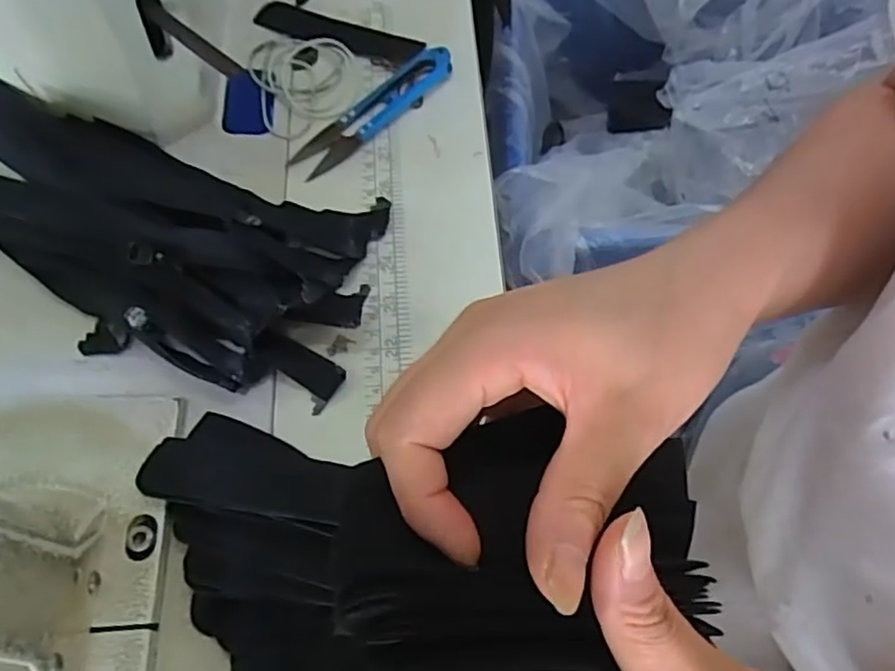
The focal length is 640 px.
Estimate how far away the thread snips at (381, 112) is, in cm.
37.1
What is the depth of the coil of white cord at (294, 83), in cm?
38.7
